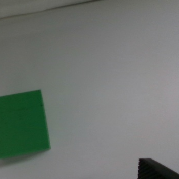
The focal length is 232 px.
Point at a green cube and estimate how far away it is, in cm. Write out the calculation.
Position in the image: (16, 124)
Opposite edges: (9, 94), (19, 155)
Span in the image = √((19 − 9)² + (155 − 94)²) = 62 px
Physical span ≈ 5.2 cm
Distance = focal length × physical span ÷ span in the image = 232 × 5.2 ÷ 62 = 19.5 cm
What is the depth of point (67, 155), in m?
0.235
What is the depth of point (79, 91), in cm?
25.0
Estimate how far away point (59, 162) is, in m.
0.234
